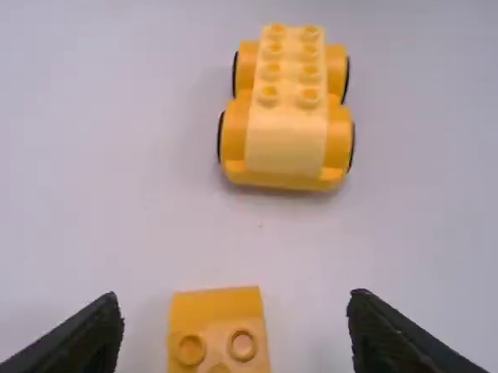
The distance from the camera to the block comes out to 0.104 metres.
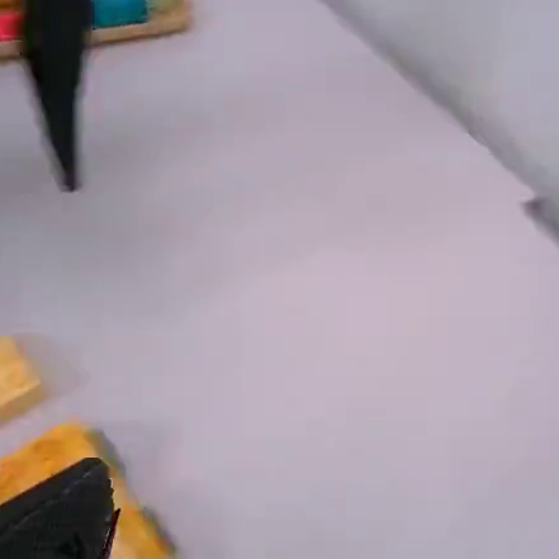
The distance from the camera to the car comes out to 0.213 metres.
